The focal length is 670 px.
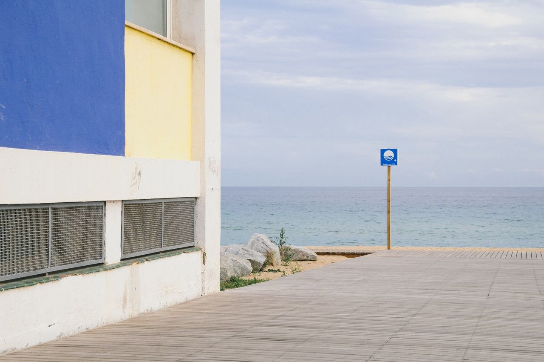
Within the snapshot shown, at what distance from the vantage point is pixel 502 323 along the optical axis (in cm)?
818

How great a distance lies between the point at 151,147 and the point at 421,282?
5.90 metres

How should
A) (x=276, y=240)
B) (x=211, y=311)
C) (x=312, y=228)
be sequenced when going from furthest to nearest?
(x=312, y=228) > (x=276, y=240) > (x=211, y=311)

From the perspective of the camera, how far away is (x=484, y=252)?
65.1 feet

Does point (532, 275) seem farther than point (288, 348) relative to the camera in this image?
Yes

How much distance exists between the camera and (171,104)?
32.9ft

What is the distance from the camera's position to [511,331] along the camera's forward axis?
7691 mm

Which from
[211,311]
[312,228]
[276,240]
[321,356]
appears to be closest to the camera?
[321,356]

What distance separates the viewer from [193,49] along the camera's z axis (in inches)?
421

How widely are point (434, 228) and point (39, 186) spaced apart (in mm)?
57102

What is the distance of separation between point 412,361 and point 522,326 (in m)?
2.45

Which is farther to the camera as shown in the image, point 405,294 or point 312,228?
point 312,228

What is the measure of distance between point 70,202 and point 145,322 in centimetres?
186

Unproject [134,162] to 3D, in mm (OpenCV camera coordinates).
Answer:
(-1821, -239, 8836)

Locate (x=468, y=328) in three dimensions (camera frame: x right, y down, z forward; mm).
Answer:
(2310, 1739, 7859)

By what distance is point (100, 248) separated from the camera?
828cm

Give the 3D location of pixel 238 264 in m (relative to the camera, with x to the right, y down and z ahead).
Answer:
(-0.80, 1.97, 15.76)

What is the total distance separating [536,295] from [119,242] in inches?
260

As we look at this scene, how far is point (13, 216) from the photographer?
677 cm

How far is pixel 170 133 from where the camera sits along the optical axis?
32.8 feet

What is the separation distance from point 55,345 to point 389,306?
15.4 ft

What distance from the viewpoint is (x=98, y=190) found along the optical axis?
319 inches
